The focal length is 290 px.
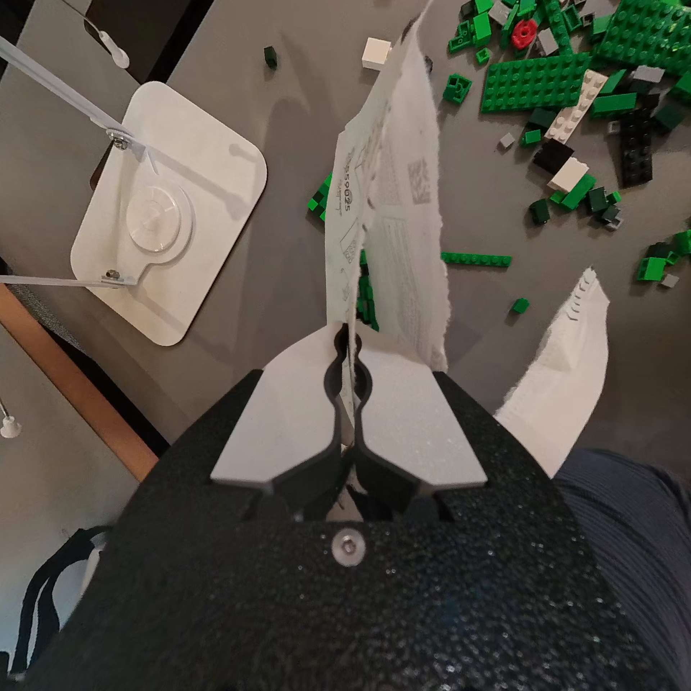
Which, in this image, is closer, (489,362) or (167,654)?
(167,654)

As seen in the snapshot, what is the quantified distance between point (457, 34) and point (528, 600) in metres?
0.34

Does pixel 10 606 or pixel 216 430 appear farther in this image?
pixel 10 606

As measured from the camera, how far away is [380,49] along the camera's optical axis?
9.14 inches

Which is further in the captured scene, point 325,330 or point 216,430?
point 325,330

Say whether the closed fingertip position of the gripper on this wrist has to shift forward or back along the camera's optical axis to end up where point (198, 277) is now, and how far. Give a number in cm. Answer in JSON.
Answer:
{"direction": "forward", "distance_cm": 15.5}

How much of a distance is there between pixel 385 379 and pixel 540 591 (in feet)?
0.19

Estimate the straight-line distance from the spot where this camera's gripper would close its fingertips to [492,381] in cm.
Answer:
17.1

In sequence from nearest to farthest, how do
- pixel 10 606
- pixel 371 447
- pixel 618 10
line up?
pixel 371 447 → pixel 618 10 → pixel 10 606

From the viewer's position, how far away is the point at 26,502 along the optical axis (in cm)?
33.2

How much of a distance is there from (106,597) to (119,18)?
0.47 m

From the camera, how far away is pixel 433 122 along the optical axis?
82 millimetres

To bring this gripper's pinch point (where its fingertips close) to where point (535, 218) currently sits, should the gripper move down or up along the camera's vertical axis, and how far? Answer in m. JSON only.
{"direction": "up", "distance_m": 0.089}

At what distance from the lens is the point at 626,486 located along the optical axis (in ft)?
0.68

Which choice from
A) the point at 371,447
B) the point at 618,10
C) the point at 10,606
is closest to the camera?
the point at 371,447

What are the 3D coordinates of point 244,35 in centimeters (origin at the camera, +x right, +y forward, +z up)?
(-9.1, 26.1, 27.9)

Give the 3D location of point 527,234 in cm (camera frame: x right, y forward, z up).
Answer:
(14.6, 23.3, 8.9)

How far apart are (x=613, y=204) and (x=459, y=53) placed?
0.17m

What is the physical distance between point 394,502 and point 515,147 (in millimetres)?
277

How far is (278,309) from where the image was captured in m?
0.29

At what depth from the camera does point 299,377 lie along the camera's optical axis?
9.3 cm

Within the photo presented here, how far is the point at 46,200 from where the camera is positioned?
0.33 metres

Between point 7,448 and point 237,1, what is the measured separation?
1.694 ft

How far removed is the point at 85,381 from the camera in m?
0.32

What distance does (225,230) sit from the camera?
0.28m

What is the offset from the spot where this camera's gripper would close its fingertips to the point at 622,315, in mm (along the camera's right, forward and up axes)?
(214, 81, 14)

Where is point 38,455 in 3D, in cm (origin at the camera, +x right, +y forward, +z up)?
(-33.7, 31.8, -12.0)
